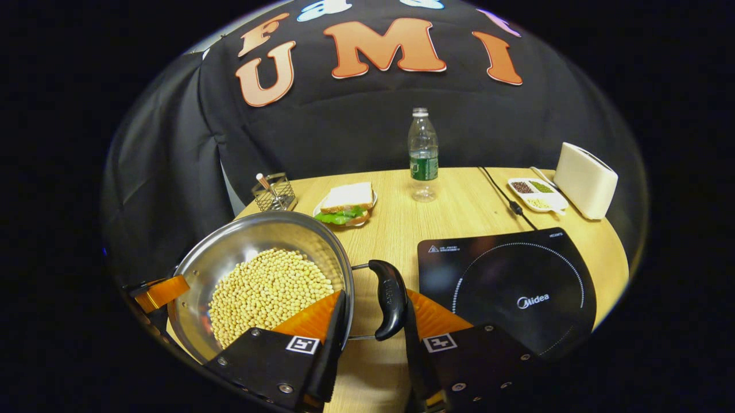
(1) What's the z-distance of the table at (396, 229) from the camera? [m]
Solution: 0.328
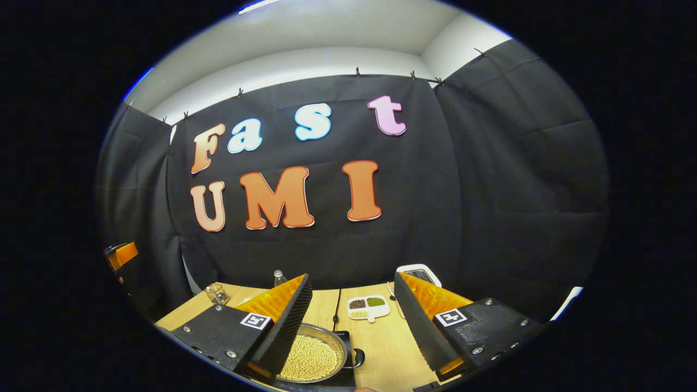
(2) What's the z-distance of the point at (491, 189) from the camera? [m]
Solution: 0.782
